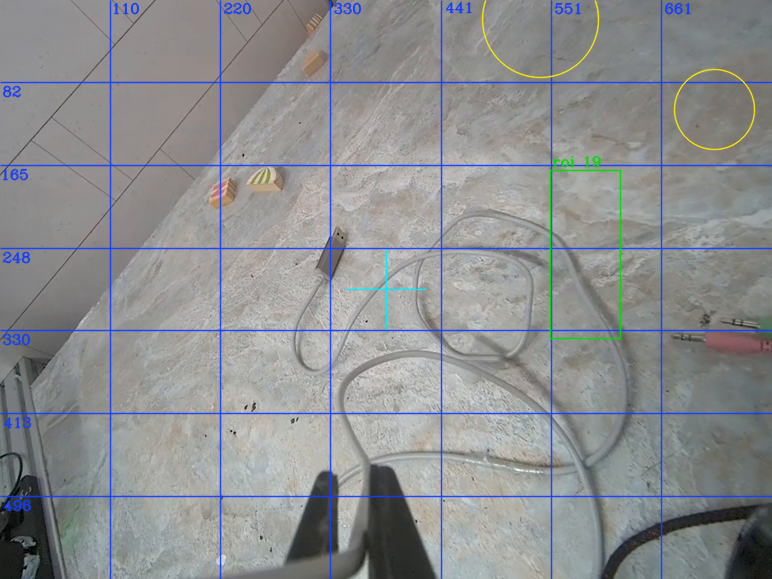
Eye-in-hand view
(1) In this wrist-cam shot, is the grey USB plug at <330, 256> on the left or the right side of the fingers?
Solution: Left.
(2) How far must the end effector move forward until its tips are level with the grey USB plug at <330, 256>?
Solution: 27.7cm.
